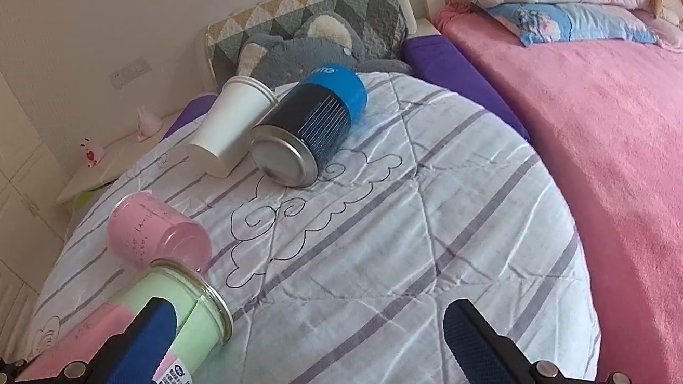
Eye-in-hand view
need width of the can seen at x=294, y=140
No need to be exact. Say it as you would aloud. Six centimetres
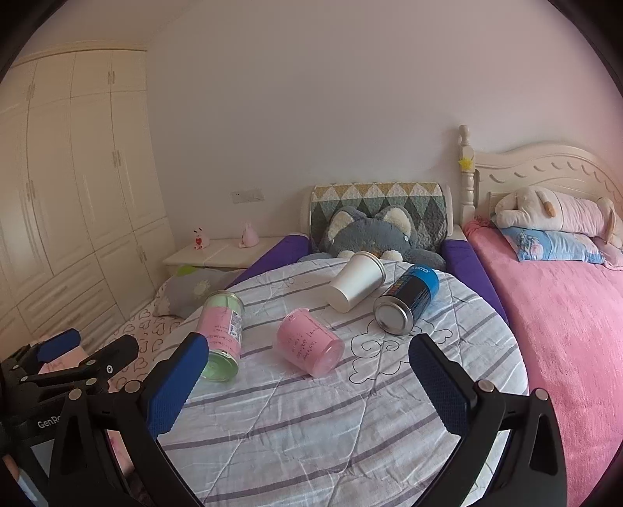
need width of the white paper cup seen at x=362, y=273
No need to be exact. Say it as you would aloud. Six centimetres
